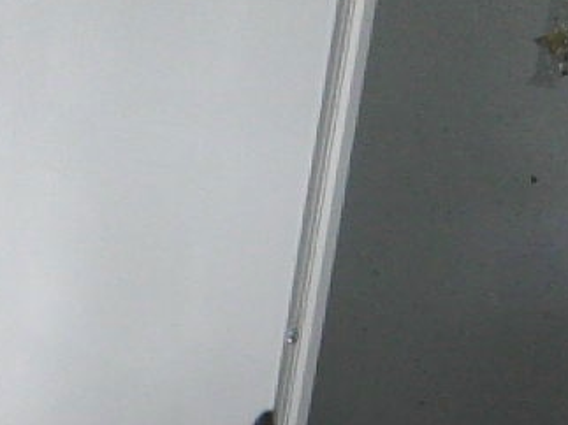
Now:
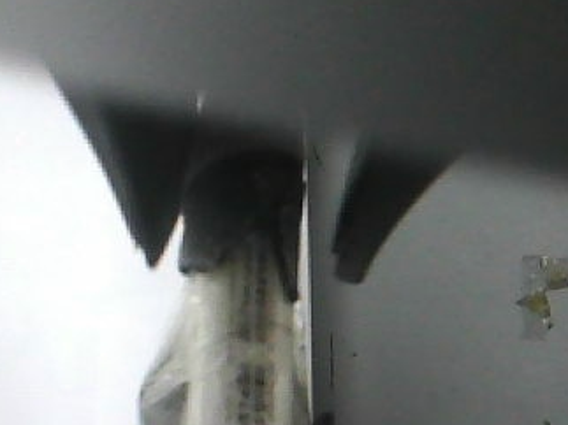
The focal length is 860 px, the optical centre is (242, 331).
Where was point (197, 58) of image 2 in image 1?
moved
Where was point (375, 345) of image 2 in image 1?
[370, 67]
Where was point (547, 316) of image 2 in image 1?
[564, 61]
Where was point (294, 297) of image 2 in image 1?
moved
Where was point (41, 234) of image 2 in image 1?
out of view
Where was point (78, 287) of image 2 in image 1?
out of view
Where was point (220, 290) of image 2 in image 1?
moved
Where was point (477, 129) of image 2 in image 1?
moved
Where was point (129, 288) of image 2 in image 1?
out of view
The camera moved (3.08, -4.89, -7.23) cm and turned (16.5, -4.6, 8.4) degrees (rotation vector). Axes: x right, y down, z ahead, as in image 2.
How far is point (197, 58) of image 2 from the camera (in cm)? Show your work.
In image 1: it moved, so can't triangulate
Depth: about 7.4 cm
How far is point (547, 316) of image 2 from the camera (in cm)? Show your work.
In image 1: (564, 61)
Lens distortion: small
Corrected for the turn = (564, 61) rotated by (-16.5, 4.6, -8.4) degrees = (601, 265)
Shift in x = 601 - 547 = 54 px
Pixels from centre = 601 - 242 = 359 px
Depth = (focal length * move right - pixels from centre * move ahead) / shift = (860 * 3.08 - 359 * (-7.23)) / 54 = (2648.8 - (-2595.57)) / 54 = 5244.37 / 54 = 97.1 cm
